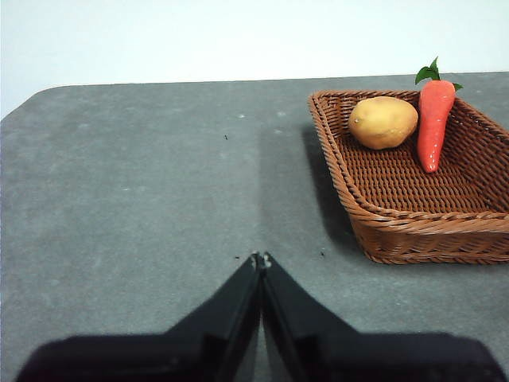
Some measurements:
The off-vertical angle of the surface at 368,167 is 89 deg.
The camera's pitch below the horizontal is 33 deg.
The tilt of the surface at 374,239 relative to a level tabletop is 69 deg.
